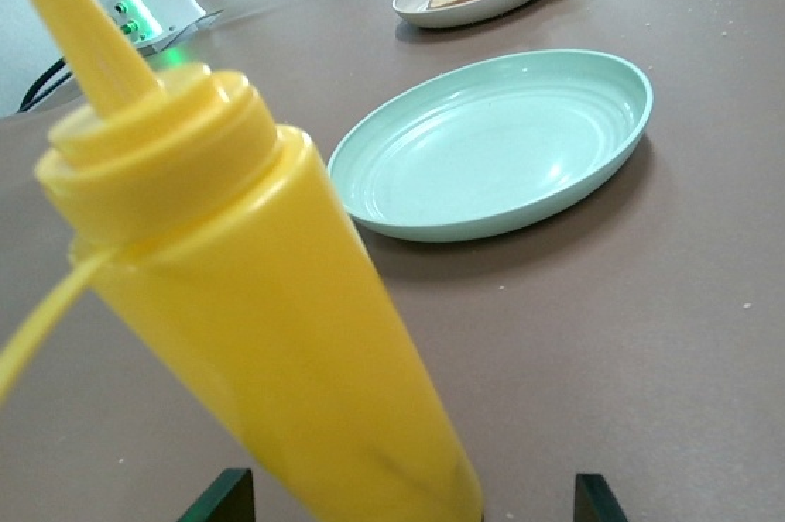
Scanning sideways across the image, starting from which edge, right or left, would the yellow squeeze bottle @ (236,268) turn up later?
right
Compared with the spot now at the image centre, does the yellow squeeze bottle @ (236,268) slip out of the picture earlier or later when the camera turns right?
earlier
